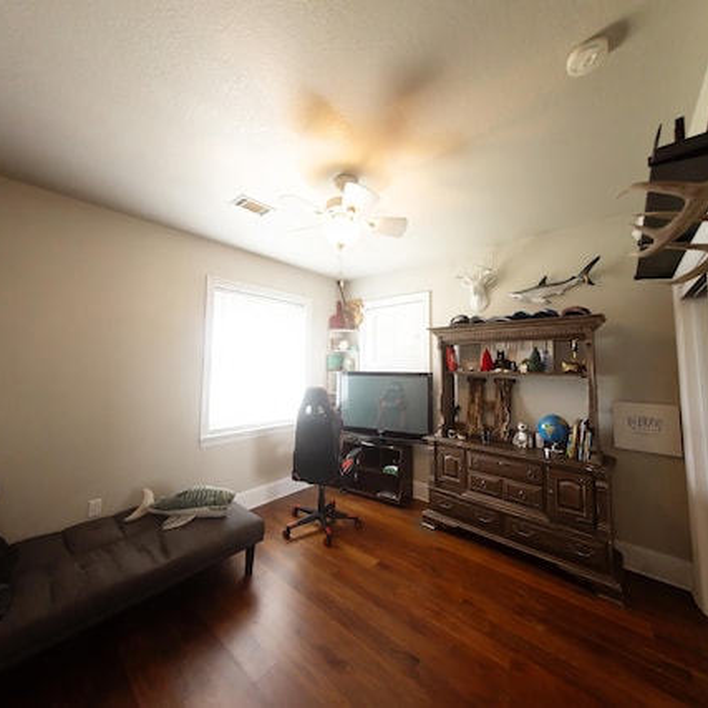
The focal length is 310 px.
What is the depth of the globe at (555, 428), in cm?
247.9
